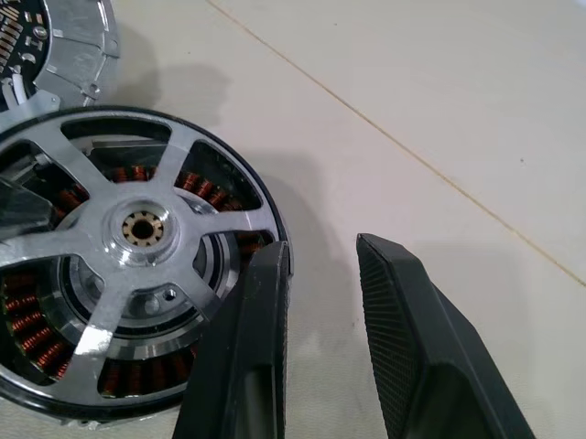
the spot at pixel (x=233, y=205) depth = 11.7 cm
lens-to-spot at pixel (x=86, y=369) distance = 9.0 cm
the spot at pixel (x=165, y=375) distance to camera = 10.1 cm
